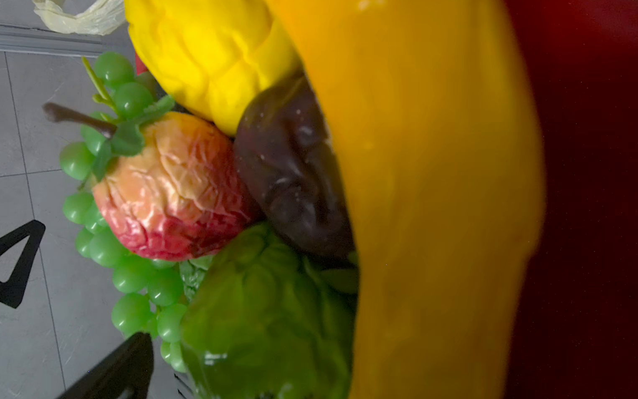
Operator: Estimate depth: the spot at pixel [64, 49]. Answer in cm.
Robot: Approx. 58.9cm
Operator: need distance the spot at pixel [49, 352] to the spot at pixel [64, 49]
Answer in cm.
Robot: Approx. 61.3cm
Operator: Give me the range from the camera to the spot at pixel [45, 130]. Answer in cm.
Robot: Approx. 54.1cm
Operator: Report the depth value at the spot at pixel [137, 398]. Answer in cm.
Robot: Approx. 8.2cm
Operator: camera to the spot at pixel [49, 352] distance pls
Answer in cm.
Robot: Approx. 47.4cm
